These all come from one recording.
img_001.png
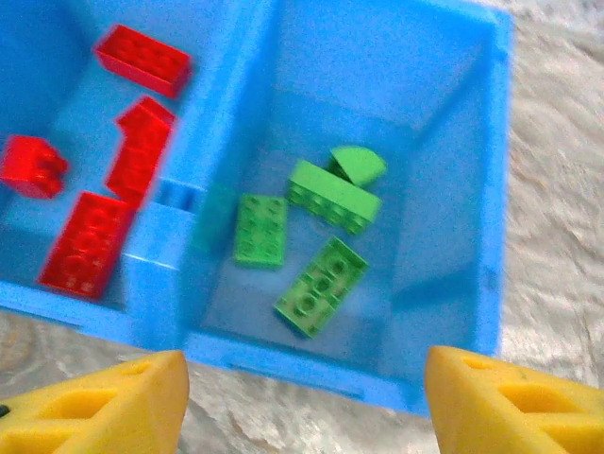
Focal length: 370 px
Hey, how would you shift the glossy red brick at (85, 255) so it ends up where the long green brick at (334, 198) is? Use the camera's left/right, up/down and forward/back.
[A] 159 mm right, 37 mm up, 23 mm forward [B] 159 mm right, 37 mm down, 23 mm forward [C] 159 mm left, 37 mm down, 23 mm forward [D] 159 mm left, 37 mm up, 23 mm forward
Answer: A
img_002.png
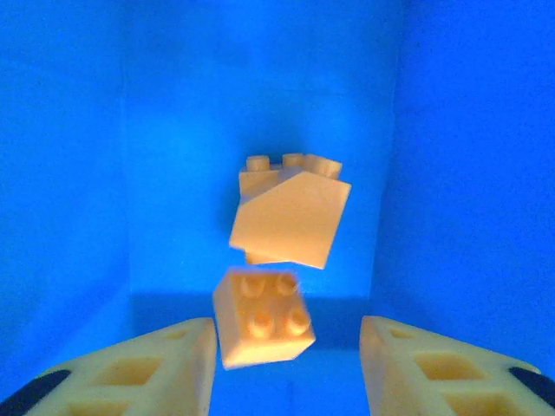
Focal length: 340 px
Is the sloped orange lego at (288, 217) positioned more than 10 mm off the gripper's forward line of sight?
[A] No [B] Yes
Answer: B
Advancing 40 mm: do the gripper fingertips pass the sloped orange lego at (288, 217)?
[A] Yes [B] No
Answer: A
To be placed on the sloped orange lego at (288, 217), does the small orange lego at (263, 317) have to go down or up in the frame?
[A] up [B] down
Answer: A
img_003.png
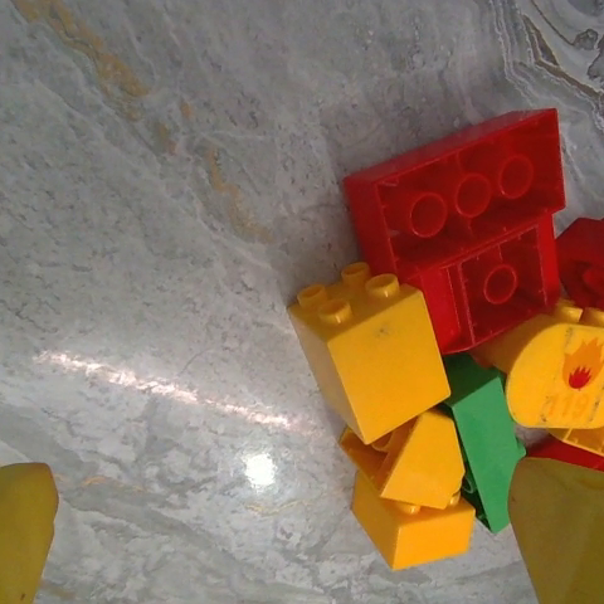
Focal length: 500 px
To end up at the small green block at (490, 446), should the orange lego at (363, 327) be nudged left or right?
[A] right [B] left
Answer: A
